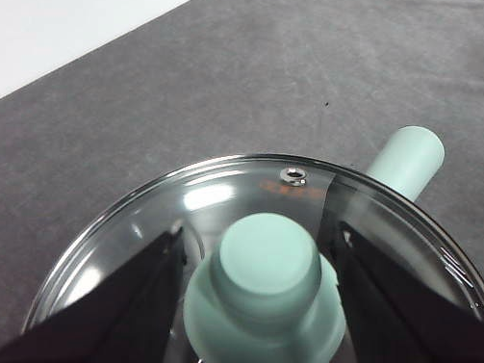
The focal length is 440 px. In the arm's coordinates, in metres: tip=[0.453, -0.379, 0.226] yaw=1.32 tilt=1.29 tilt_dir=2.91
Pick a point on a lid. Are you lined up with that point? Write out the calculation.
Lid: pixel (208, 194)
Where the gripper would land if lowered straight down: (262, 237)
Error right in the image ≈ -0.026 m
Error up in the image ≈ 0.058 m
Image right, in the arm's axes = (cos(yaw), sin(yaw)) = (cos(1.32), sin(1.32)) = (0.248, 0.969)
Image up, in the arm's axes = (-sin(yaw), cos(yaw)) = (-0.969, 0.248)
Move = error right × image right + error up × image up = -0.026 × (0.248, 0.969) + 0.058 × (-0.969, 0.248) = (-0.063, -0.011) m
Target = tip + move = (0.453, -0.379) + (-0.063, -0.011) = (0.390, -0.390) m
Length of the move = √((-0.063)² + (-0.011)²) = 0.064 m
Lined up (within 0.02 m)? 0.064 ≥ 0.02, so no
